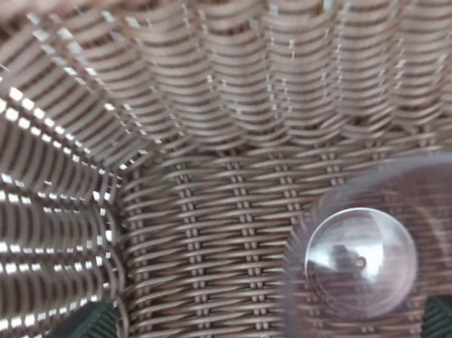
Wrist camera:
Query: how far is the translucent cup off the gripper centerline, left or right? A rough figure will do.
Result: Right 6 cm
Query: Along the direction of approach, how far does the translucent cup lie ahead of the tips? A rough figure will do.
Result: 8 cm
